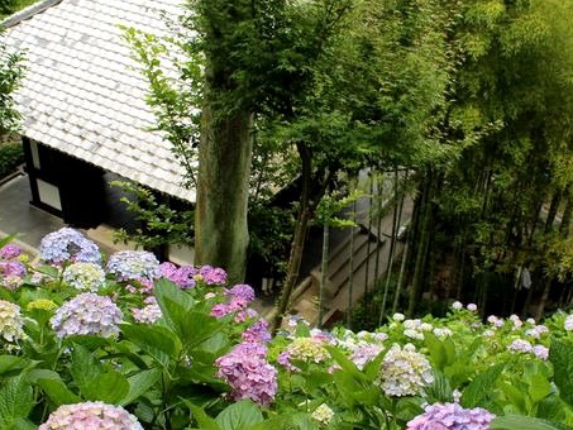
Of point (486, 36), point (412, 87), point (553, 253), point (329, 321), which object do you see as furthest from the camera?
point (329, 321)

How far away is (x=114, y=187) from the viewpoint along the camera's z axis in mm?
9896

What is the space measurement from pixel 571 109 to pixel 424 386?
15.5 feet

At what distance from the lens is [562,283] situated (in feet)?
27.1

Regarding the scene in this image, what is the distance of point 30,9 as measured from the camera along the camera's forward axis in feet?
32.4

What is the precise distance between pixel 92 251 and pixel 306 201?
2488 millimetres

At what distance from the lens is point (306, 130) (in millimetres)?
4130

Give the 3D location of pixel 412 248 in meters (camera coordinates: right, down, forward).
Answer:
(1.55, 0.41, 8.22)

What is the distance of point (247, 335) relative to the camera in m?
2.10

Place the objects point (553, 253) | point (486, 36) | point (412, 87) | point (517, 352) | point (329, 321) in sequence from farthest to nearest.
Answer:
point (329, 321) > point (553, 253) > point (486, 36) > point (412, 87) > point (517, 352)

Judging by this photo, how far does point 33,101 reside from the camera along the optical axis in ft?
28.8

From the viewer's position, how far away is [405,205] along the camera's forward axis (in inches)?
393

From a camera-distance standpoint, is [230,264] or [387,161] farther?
[230,264]

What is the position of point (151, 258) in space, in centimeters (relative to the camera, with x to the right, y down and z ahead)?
(-49, 16, 245)

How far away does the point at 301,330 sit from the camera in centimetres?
218

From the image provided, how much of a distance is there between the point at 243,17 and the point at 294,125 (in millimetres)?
843

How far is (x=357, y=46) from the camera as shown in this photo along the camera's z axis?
13.8ft

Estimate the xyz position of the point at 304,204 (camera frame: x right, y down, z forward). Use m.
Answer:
(0.13, -0.07, 4.76)

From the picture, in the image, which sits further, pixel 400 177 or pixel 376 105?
pixel 400 177

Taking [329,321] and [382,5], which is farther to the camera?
[329,321]

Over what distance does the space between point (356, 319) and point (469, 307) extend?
3.28 metres

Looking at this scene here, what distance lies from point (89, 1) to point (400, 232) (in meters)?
5.48

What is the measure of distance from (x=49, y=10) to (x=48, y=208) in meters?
2.83
